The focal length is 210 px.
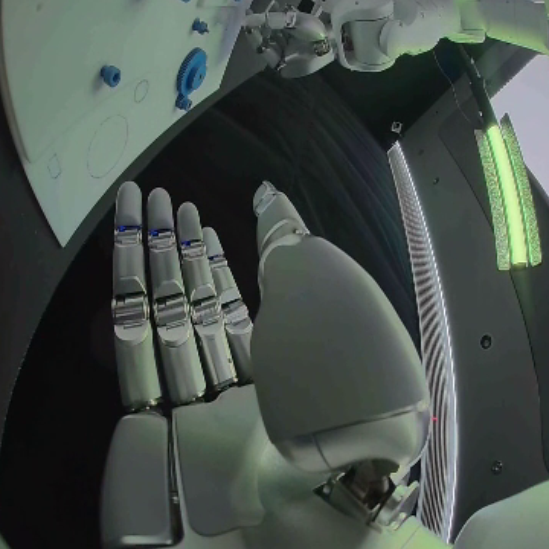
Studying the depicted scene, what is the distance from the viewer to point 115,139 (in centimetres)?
20.0

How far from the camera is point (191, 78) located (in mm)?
273

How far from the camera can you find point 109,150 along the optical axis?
7.75 inches

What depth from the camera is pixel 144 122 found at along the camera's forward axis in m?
0.243

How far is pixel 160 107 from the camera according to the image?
261 millimetres

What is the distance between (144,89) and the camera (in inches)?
7.88

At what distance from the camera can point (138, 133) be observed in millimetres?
243

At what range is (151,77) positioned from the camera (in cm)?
19.9
